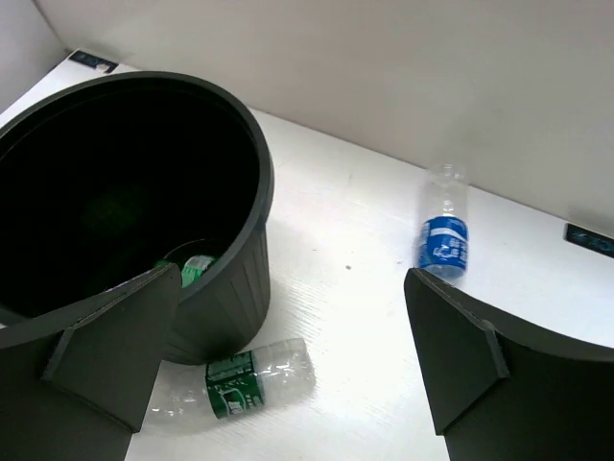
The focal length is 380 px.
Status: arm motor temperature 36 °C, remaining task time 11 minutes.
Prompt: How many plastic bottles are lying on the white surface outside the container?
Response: Two bottles

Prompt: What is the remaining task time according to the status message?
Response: The remaining task time is 11 minutes.

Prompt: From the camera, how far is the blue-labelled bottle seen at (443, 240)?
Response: roughly 493 millimetres

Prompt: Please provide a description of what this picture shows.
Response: A black bin stands on a white surface with a green-labelled bottle beside it and a blue-labelled bottle farther away, while two dark gripper fingers appear at the lower edge.

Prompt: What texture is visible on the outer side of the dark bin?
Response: Vertical ridges

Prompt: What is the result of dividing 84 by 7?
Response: The result of dividing 84 by 7 is 12.

